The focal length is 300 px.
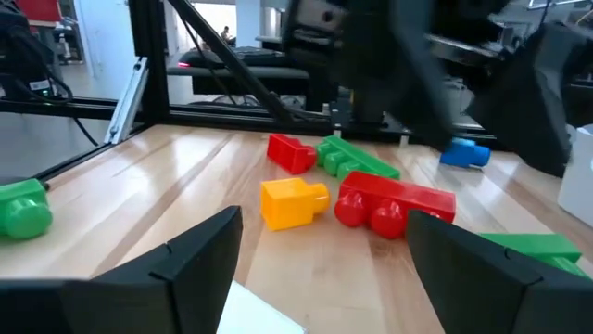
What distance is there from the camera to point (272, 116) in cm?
49.4

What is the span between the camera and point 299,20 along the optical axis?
16.1 cm

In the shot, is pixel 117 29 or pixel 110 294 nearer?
pixel 110 294

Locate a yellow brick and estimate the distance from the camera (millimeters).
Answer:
[292,201], 246 millimeters

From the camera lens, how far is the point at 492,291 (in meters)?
0.067

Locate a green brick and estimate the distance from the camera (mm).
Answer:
[357,160], 329 mm

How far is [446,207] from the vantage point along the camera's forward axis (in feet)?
0.770

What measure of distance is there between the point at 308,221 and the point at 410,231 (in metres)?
0.161

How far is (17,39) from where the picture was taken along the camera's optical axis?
0.499m

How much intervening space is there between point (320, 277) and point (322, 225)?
6.2 cm

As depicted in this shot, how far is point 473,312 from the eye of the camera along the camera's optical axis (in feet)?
0.238

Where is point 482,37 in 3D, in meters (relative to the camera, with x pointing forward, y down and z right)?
(0.174, -0.076, 0.107)

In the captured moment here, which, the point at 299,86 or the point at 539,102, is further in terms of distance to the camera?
the point at 299,86

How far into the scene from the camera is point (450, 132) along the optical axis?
4.48 inches

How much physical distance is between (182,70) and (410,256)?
629 millimetres

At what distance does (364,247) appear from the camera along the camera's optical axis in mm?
239

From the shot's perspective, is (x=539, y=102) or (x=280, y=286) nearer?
(x=539, y=102)

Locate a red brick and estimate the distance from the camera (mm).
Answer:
[397, 201], 243 mm

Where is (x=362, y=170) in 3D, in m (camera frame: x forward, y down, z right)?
(0.321, 0.002, 0.069)

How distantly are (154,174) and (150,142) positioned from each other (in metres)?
0.115
